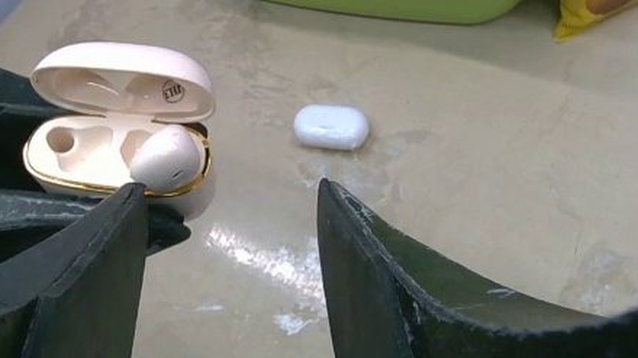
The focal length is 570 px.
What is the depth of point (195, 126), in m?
0.163
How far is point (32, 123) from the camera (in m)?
0.178
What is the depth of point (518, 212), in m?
0.433
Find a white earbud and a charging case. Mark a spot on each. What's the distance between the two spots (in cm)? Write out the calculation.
White earbud: at (168, 160), depth ~ 14.5 cm
Charging case: at (126, 90), depth ~ 15.9 cm
Offset in the image plane ~ 2.3 cm
Depth offset = 15.9 - 14.5 = 1.4 cm
Distance = sqrt(offset in the image plane**2 + depth offset**2) = sqrt(2.3**2 + 1.4**2) = 2.7 cm
